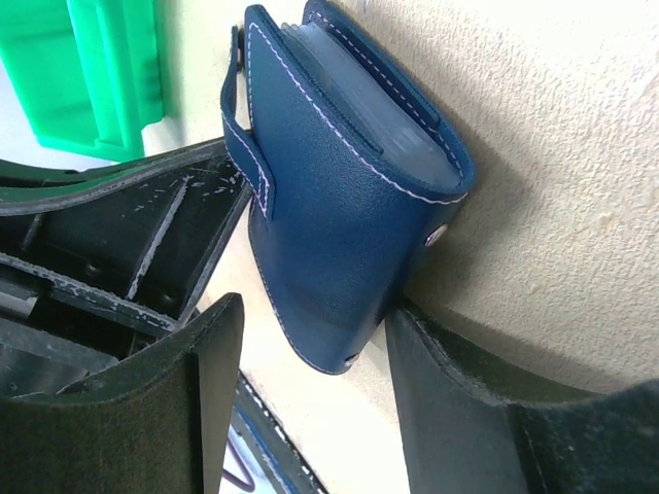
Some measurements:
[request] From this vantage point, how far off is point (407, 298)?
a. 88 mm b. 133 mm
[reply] b
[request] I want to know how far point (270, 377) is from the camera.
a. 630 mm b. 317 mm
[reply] b
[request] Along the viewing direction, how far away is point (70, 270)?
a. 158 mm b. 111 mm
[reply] a
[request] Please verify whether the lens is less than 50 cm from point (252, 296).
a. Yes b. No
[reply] a
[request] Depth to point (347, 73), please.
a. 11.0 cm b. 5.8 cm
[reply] a
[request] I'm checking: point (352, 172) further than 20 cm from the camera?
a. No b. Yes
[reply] a
